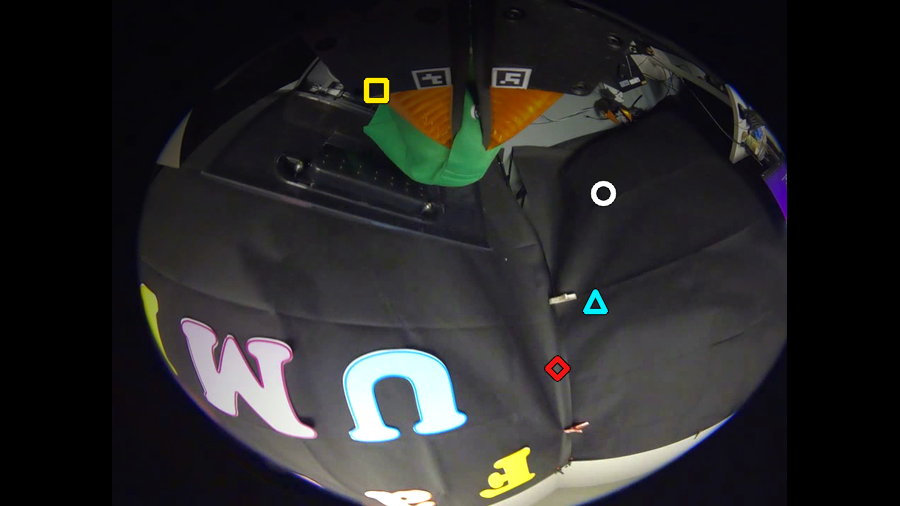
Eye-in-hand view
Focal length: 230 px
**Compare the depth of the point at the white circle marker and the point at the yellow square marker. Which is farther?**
The point at the white circle marker

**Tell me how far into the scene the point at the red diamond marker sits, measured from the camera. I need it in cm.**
69.4 cm

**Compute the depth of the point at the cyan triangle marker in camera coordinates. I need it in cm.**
72.0 cm

